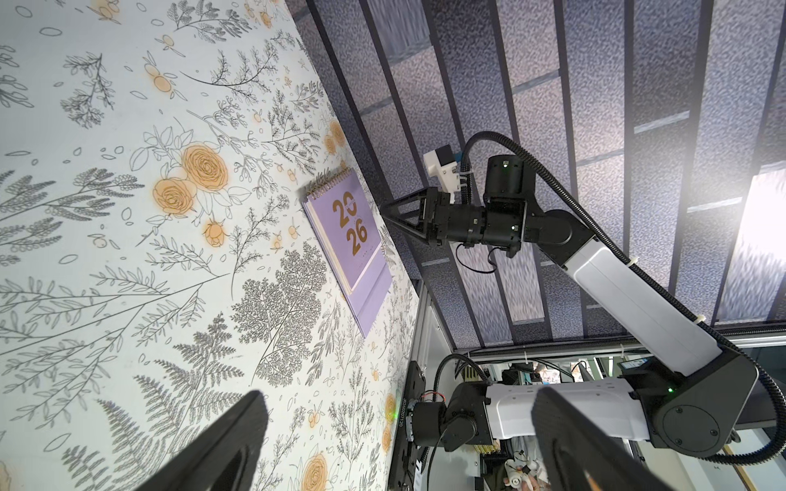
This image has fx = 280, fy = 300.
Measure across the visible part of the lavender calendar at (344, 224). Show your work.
True size ≈ 21.7 cm
Edges: (325, 182), (382, 303)
Size in the image = √((382 - 325)² + (303 - 182)²) = 134 px
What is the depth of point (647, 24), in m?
0.390
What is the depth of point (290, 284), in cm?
30.8
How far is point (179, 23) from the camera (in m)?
0.249
